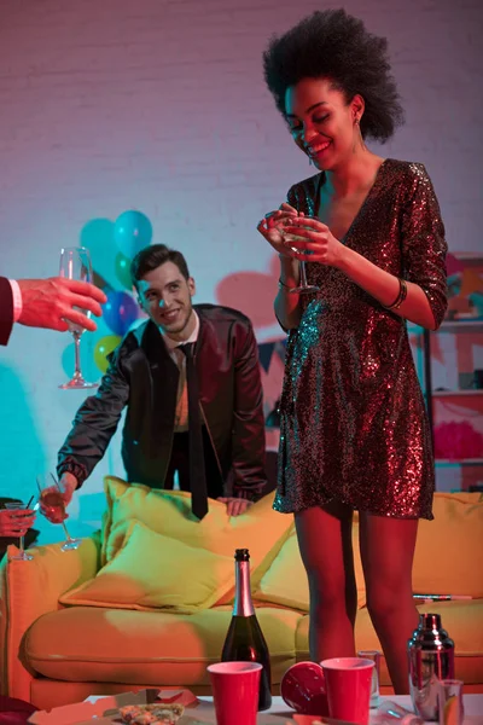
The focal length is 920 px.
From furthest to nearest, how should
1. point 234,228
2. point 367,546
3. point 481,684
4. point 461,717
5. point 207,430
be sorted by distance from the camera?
point 234,228
point 207,430
point 481,684
point 367,546
point 461,717

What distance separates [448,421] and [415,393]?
2698mm

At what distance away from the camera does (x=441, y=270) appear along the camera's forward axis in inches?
76.0

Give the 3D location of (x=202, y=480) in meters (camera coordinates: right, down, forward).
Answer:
(-0.15, 0.45, 3.50)

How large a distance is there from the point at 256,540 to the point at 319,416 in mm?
1433

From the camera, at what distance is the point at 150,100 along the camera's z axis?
15.3 ft

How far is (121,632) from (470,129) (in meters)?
3.01

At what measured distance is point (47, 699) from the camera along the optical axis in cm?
285

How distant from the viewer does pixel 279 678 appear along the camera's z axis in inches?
105

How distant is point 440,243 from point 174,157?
115 inches

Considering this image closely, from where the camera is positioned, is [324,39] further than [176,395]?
No

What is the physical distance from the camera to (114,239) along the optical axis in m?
4.61

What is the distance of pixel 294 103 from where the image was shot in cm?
201

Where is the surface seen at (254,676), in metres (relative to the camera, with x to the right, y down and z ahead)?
(0.02, 0.44, 1.30)

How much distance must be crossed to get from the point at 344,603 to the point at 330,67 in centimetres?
115

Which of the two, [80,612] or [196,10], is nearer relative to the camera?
[80,612]

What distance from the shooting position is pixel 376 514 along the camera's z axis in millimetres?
1884

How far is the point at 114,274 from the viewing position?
15.1 feet

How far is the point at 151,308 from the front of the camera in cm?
391

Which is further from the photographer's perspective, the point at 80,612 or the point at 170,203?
the point at 170,203

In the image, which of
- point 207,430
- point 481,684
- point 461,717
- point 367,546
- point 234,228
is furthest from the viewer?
point 234,228

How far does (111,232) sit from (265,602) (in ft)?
7.22

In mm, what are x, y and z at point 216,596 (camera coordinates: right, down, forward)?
(-85, 798, 3158)
